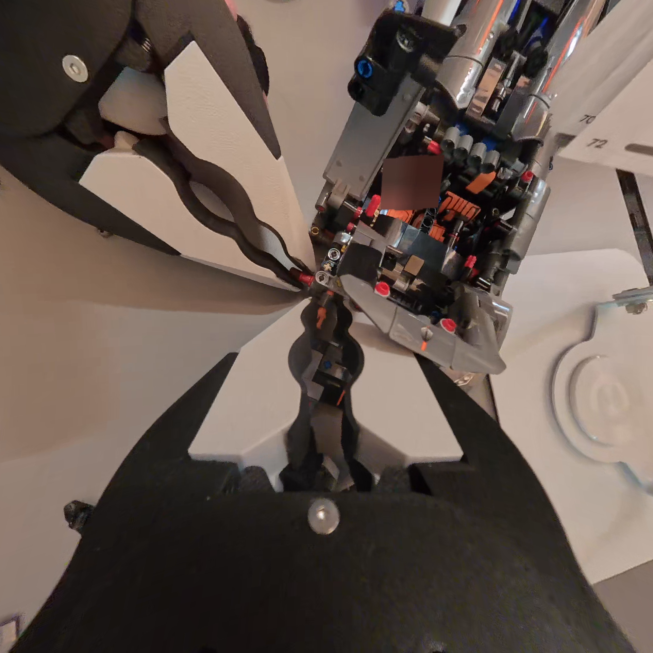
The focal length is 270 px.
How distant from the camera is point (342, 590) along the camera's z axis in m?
0.041

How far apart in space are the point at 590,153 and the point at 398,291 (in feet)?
0.273

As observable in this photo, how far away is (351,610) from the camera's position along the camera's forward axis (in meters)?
0.039

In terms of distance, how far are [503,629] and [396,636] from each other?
1.5cm

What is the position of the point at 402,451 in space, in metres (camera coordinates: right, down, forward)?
(0.018, 0.029, 0.064)

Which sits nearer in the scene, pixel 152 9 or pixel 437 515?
pixel 437 515

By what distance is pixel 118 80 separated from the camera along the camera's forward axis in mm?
96

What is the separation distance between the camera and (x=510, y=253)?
156 mm

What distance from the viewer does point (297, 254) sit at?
141mm

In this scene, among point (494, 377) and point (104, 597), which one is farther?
point (494, 377)

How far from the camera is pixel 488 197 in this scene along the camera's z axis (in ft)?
0.526

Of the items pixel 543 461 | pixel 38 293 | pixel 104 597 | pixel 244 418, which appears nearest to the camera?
pixel 104 597

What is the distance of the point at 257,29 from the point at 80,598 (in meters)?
0.297

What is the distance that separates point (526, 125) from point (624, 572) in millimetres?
296

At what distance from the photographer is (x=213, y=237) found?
0.123m

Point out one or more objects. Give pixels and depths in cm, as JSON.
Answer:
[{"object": "lego model", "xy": [417, 247], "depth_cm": 14.6}]

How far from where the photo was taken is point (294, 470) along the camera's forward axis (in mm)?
150

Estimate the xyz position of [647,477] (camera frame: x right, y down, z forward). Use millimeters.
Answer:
(230, 108, 196)
